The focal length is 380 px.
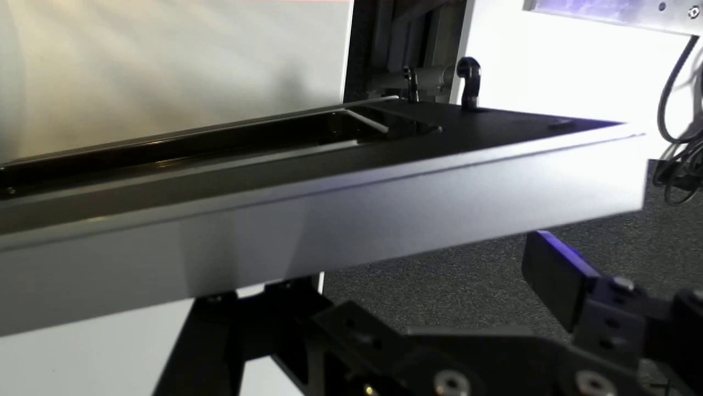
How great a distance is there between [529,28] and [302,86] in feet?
1.123

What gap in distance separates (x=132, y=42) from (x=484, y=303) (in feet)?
5.084

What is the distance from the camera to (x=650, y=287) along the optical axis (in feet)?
5.364

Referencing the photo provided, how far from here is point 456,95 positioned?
1.686ft

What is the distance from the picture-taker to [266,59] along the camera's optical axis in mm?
323

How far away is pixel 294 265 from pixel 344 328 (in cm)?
2.5

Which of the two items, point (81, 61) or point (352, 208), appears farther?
point (81, 61)

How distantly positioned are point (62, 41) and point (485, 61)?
1.509ft

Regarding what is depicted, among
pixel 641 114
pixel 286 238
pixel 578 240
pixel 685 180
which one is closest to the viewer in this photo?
pixel 286 238

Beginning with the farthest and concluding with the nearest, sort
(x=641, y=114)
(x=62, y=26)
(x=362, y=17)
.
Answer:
(x=362, y=17) > (x=641, y=114) > (x=62, y=26)

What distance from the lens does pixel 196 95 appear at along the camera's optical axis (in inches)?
12.77

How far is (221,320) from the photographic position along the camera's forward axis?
0.098 metres

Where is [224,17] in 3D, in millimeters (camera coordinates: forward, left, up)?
(310, 100, 148)

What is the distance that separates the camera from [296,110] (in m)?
0.338

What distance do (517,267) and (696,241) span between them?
0.801 m

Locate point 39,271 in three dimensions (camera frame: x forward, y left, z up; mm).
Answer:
(93, 75, -18)

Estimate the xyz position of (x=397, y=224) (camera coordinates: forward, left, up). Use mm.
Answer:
(107, -15, -8)

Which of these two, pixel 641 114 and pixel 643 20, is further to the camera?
pixel 641 114

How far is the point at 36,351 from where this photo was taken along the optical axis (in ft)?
1.229

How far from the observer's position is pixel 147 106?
32.2 cm

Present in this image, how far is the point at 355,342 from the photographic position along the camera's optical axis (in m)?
0.083

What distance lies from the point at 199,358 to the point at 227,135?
218mm
